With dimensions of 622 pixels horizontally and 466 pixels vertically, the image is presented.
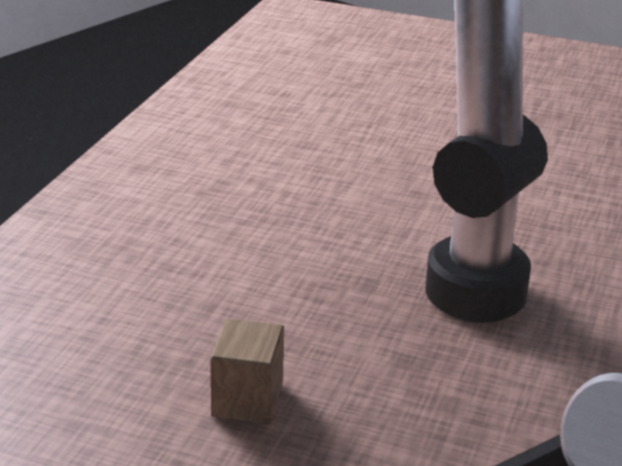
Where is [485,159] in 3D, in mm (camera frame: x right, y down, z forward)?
(114, -48, 823)

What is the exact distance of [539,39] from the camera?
1347mm

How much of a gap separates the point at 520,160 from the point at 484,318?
0.12 m

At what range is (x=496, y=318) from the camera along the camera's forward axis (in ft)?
2.89

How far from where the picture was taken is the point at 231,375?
0.77 m

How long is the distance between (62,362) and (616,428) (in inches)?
16.00

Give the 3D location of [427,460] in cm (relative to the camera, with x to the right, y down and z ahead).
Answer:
(7.1, 13.8, 76.0)

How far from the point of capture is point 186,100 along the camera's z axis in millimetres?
1191

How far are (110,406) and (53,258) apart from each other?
0.612 ft

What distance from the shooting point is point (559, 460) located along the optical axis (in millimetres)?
666

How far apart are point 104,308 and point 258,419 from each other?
168 millimetres

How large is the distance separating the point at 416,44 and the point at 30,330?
616mm

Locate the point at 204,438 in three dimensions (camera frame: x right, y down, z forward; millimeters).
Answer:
(-65, 127, 771)

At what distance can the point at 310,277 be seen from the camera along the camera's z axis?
0.93 metres

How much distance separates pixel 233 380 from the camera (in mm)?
770

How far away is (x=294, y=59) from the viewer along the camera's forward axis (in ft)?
4.21

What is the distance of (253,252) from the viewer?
95.8 cm
